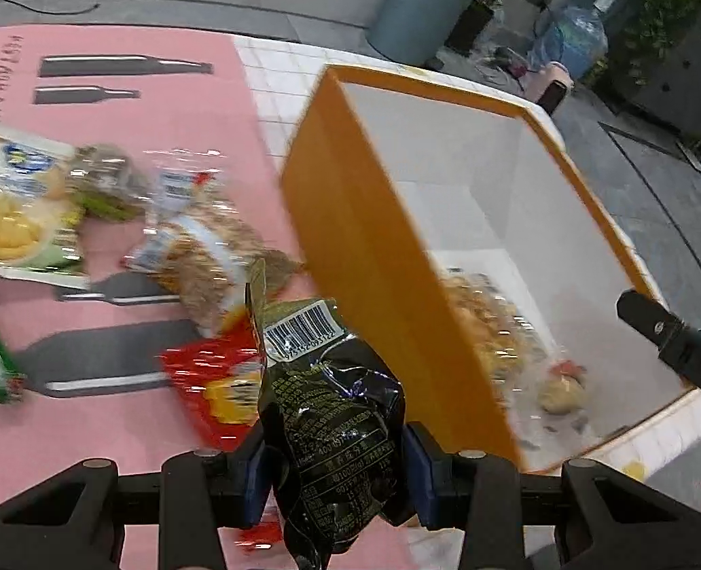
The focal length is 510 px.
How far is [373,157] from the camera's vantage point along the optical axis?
0.914 feet

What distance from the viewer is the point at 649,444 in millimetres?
410

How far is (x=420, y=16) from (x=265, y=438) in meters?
1.567

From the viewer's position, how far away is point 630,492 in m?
0.078

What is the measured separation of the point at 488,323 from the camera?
354mm

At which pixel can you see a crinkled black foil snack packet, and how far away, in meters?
(335, 423), 0.121 meters

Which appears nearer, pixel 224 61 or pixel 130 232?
pixel 130 232

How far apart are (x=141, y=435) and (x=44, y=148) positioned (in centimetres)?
20.4

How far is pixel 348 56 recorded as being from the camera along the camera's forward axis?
0.576 meters

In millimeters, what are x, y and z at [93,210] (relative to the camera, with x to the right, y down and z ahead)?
(-162, -49, 290)

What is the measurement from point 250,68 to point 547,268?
34.7 centimetres

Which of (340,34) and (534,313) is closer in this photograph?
(534,313)

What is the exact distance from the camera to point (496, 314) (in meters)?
0.362

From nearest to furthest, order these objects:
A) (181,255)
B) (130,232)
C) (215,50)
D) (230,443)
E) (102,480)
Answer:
(102,480) → (230,443) → (181,255) → (130,232) → (215,50)

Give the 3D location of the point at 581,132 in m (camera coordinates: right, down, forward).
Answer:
(0.963, -0.646, 1.911)

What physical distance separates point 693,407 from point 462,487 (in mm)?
536

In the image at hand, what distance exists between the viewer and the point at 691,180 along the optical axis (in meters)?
2.471

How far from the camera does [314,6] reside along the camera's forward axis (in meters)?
1.457

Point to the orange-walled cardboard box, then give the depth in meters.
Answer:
(376, 267), 0.283 meters
